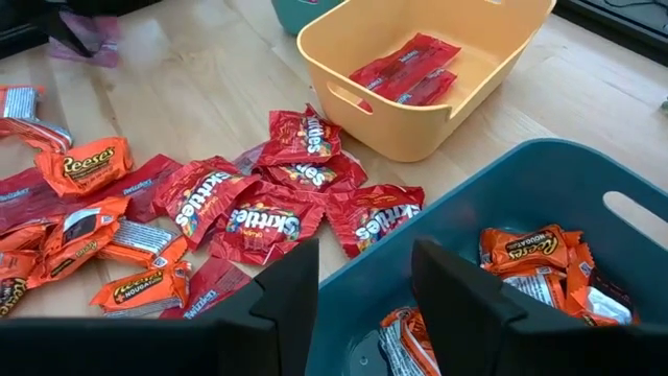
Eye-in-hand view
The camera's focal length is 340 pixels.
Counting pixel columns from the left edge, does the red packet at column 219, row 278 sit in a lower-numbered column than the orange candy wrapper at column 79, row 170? No
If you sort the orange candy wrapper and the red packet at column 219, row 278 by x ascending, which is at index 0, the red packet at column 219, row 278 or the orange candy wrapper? The orange candy wrapper
